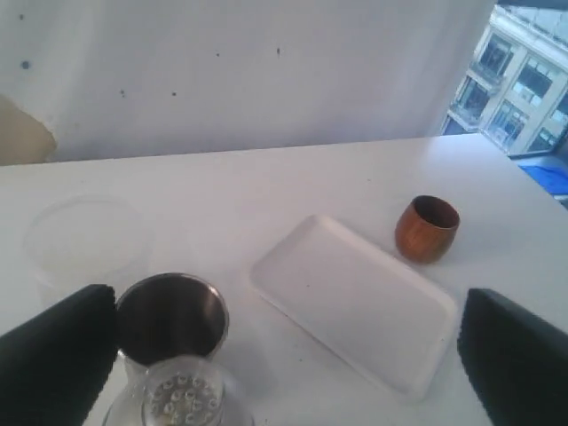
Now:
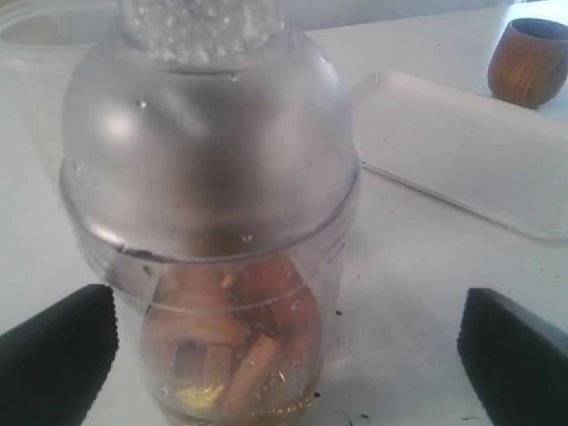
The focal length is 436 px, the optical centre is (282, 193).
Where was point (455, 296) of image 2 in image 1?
out of view
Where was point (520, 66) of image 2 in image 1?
[415, 237]
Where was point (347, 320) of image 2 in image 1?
out of view
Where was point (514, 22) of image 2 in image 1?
[417, 201]
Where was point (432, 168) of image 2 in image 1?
[337, 321]
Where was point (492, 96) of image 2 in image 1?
[396, 250]
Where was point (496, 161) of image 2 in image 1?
[383, 319]
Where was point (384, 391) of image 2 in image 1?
out of view
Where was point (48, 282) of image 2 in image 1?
hidden
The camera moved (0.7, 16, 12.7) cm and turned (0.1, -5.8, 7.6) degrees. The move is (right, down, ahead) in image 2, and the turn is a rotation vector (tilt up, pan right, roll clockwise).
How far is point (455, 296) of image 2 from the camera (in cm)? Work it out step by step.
Same point in image 1: out of view, so can't triangulate
Depth by eye ≈ 26.8 cm
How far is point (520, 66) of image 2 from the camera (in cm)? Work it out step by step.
Same point in image 1: (415, 237)
Lens distortion: small
Without the rotation = (415, 237) rotated by (-0.1, 5.8, -7.6) degrees = (470, 218)
Shift in y = 218 - 66 = 152 px
Pixels from centre = 218 - 193 = 25 px
Depth = (focal length · move down - pixels from centre · move ahead) / shift = (436 · 16 - 25 · 12.7) / 152 = (6976 - 317.5) / 152 = 6658.5 / 152 = 43.8 cm
